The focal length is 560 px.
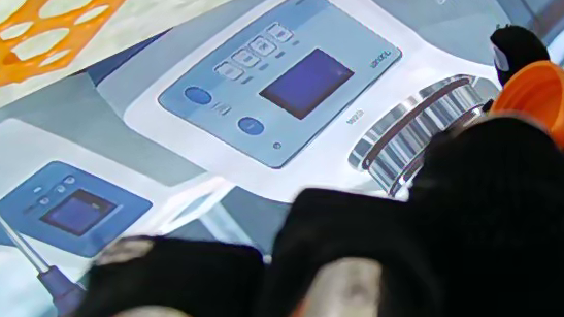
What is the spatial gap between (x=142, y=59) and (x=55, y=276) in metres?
0.26

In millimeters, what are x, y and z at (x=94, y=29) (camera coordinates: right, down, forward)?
(-82, -58, 290)

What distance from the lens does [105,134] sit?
2.233 ft

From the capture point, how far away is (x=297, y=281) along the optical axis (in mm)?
67

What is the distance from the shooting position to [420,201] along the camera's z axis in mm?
77

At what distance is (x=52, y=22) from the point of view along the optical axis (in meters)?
0.26

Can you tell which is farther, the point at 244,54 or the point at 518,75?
the point at 244,54

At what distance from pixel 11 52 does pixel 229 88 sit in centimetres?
49.4

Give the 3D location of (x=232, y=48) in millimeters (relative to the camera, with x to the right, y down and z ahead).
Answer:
(-58, -143, 781)

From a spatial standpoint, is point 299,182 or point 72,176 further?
point 299,182

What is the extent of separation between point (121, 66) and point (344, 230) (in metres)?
0.68

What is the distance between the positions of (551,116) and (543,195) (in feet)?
0.28

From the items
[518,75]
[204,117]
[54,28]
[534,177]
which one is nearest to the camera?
[534,177]

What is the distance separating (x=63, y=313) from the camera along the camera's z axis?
1.993 feet

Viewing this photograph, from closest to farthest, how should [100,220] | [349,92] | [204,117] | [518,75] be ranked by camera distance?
[518,75] < [100,220] < [204,117] < [349,92]

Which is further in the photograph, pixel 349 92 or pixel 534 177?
pixel 349 92

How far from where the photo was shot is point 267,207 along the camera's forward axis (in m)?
0.72

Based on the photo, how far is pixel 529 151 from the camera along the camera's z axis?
76 mm

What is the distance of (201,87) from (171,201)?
153 mm

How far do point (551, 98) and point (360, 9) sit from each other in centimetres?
78.9

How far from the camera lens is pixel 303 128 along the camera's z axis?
0.78 meters

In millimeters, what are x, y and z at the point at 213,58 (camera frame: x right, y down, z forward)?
(-79, -126, 765)

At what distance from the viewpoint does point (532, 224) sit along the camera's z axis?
2.78 inches
